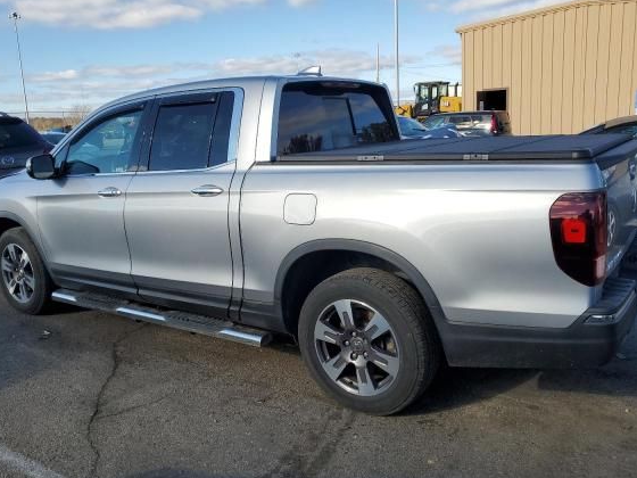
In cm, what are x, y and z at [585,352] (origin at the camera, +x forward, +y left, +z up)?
(291, -122, -52)

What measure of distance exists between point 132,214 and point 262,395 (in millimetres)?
1510

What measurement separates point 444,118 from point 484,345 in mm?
18258

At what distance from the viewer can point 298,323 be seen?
3715 mm

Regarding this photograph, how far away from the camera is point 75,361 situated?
4.53 m

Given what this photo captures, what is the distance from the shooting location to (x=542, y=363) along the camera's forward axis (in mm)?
3052

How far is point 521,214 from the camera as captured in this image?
285 centimetres

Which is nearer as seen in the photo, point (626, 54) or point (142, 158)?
point (142, 158)

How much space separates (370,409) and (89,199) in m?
2.58

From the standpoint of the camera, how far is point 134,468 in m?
3.11

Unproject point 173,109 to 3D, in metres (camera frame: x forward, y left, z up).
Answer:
(4.32, 0.99, 0.88)

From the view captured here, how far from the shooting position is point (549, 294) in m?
2.91

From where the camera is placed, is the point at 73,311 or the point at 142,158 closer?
the point at 142,158

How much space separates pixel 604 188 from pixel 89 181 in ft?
11.5

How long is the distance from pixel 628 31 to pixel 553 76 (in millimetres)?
2824

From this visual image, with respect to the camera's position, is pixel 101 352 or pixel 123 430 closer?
pixel 123 430

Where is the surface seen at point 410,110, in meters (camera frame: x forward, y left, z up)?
(34.49, -4.97, 6.94)

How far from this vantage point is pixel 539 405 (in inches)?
142

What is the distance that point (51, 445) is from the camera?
11.0ft

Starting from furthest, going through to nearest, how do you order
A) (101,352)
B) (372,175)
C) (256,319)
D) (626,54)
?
(626,54) > (101,352) > (256,319) > (372,175)

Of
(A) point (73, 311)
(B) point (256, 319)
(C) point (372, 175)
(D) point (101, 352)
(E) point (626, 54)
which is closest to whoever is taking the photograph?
(C) point (372, 175)

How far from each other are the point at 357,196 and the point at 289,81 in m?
1.15

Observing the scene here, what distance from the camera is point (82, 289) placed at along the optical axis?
5017mm
